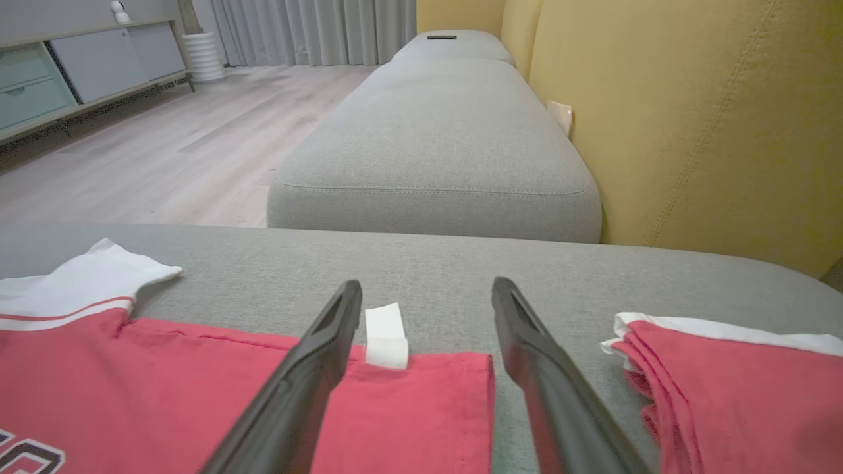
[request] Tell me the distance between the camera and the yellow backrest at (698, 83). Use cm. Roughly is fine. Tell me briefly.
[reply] Close to 36 centimetres.
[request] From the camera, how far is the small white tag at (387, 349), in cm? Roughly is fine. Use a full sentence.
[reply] The camera is 21 centimetres from the small white tag at (387, 349).
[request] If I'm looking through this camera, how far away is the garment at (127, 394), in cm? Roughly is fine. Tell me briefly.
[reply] Looks like 19 centimetres.
